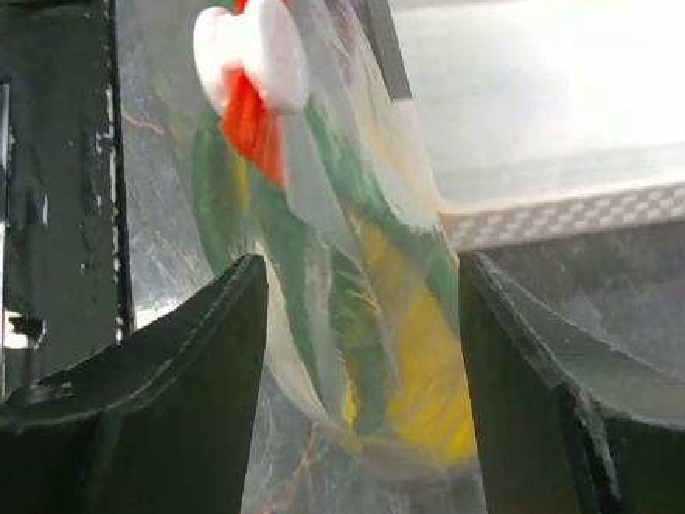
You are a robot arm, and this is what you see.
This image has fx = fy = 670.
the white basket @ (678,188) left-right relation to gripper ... right
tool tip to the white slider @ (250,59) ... 5.8 centimeters
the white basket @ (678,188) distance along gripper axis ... 13.2 centimeters
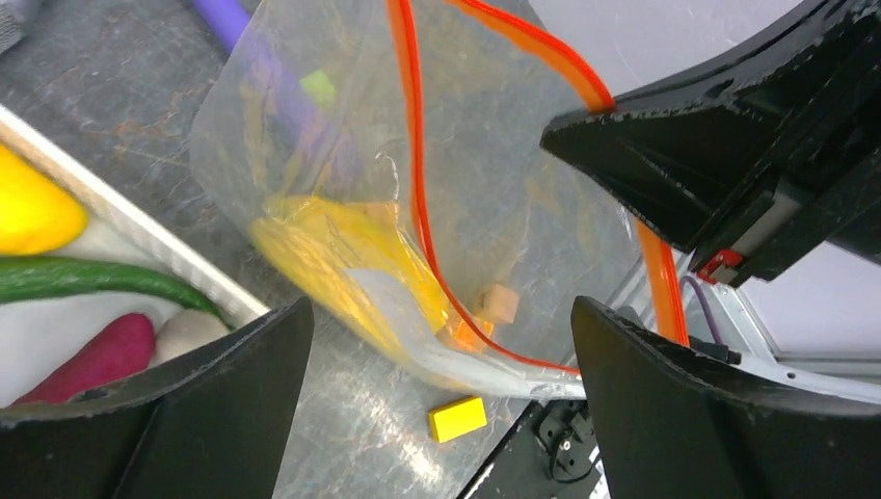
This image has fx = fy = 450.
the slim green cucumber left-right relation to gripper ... left
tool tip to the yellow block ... 28.2 centimeters
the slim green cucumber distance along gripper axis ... 8.7 centimeters
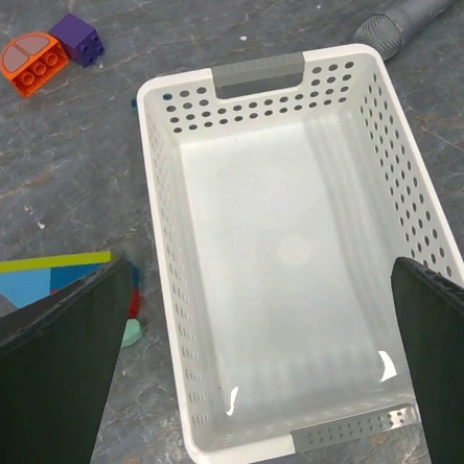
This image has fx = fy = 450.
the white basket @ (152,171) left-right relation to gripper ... left
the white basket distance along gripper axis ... 16.2 centimeters
